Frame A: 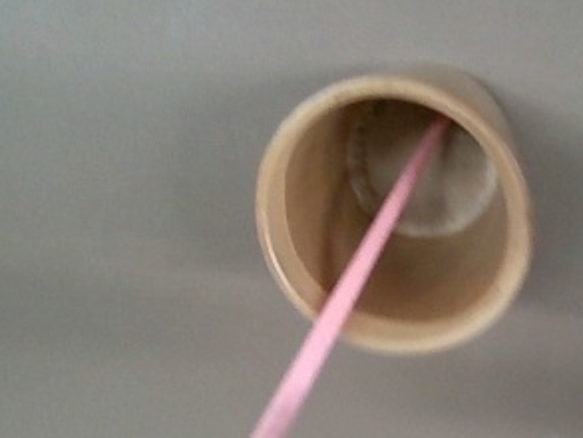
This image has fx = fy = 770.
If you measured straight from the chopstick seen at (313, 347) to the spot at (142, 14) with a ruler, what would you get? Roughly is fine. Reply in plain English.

I'd say 20 cm.

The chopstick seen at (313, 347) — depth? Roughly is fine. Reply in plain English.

23 cm or so.

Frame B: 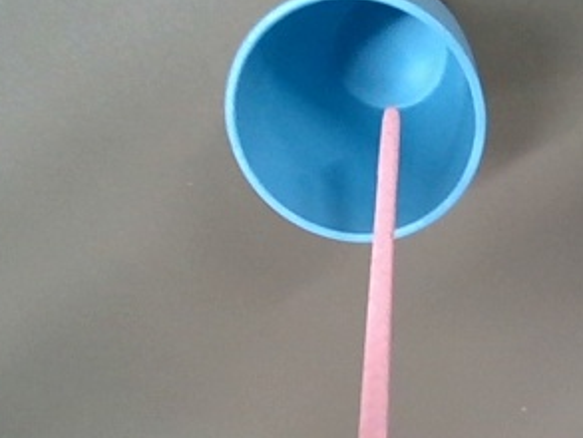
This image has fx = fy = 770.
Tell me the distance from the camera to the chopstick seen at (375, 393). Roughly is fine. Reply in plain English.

It's 17 cm away.

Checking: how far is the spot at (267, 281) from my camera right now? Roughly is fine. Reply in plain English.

The camera is 39 cm from the spot at (267, 281).

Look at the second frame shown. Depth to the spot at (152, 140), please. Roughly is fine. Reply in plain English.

It's roughly 38 cm from the lens.

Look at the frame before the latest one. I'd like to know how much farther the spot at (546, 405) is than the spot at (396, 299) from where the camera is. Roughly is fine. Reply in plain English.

The gap is 9 cm.

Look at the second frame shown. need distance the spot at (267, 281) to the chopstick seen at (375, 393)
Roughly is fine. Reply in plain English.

Close to 22 cm.

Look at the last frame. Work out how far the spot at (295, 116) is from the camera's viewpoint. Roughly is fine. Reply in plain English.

Around 29 cm.

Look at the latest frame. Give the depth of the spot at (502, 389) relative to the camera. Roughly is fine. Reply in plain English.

Around 39 cm.

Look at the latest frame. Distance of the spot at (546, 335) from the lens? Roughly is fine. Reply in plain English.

Close to 37 cm.

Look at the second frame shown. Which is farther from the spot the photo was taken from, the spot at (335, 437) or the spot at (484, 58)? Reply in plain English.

The spot at (335, 437) lies farther out.

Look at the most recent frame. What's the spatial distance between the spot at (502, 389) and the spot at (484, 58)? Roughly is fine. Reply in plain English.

Straight line: 17 cm.

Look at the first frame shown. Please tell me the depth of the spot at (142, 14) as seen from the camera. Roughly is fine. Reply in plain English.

It's about 36 cm away.

